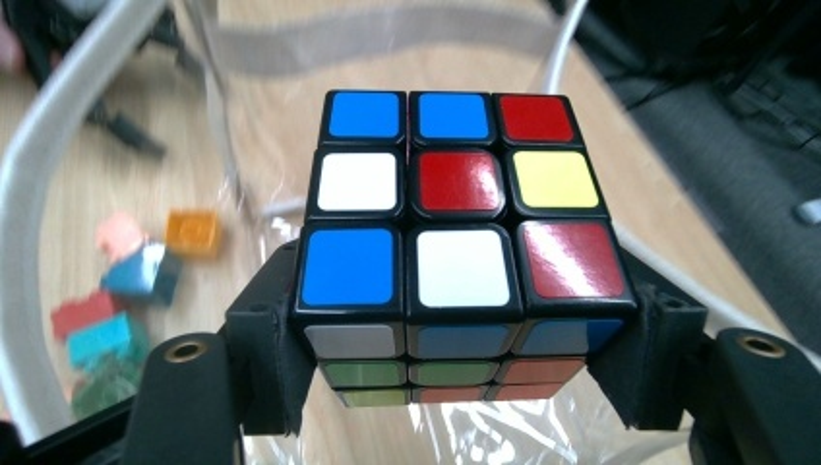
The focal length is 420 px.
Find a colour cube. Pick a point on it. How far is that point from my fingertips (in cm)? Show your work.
Where the fingertips would meet: pixel (443, 257), depth ≈ 11.2 cm
Colour cube: pixel (463, 287), depth ≈ 6.9 cm
Forward = object depth − fingertip depth = 6.9 − 11.2 = -4.3 cm
Right of the fingertips ≈ 0.0 cm
Down from the fingertips ≈ 0.2 cm
Straight-line distance = √(forward² + right² + down²) = √((-4.3)² + 0.0² + 0.2²) = 4.3 cm
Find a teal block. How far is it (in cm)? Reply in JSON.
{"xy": [115, 338], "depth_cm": 24.2}
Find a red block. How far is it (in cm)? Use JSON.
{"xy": [84, 312], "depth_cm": 24.7}
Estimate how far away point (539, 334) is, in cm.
7.2
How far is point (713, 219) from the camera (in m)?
1.215
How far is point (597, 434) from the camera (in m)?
0.285
